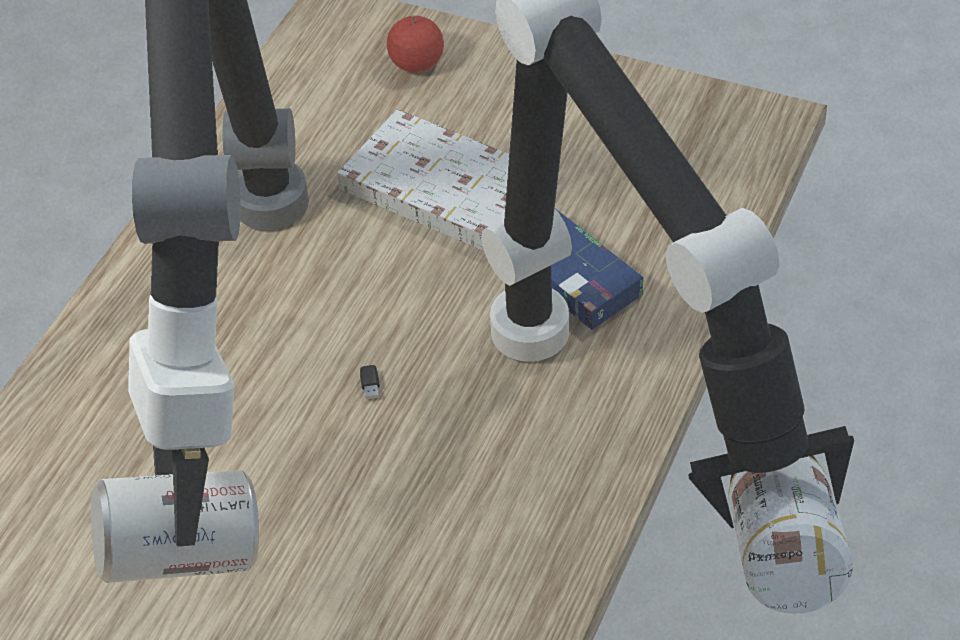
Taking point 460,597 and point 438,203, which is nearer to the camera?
point 460,597

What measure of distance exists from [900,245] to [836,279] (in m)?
0.133

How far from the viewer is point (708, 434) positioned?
9.268 ft

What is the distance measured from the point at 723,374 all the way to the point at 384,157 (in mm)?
630

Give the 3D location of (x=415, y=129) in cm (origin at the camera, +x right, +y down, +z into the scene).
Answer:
(-6.6, -19.5, 191.5)

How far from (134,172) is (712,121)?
0.850m

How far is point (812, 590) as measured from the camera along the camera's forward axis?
1.398 m

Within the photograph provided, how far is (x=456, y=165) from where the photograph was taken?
73.91 inches

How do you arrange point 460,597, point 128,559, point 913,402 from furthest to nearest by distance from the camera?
point 913,402 → point 460,597 → point 128,559

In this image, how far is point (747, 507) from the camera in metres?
1.432

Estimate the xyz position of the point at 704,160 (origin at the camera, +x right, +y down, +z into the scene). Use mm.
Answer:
(228, -162, 1900)

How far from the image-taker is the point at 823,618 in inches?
102.49

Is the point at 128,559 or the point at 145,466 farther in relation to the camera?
the point at 145,466

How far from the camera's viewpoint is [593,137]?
193.0 centimetres

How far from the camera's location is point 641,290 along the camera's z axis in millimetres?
1775

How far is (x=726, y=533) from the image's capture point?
2.705m

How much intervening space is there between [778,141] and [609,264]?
0.864 feet
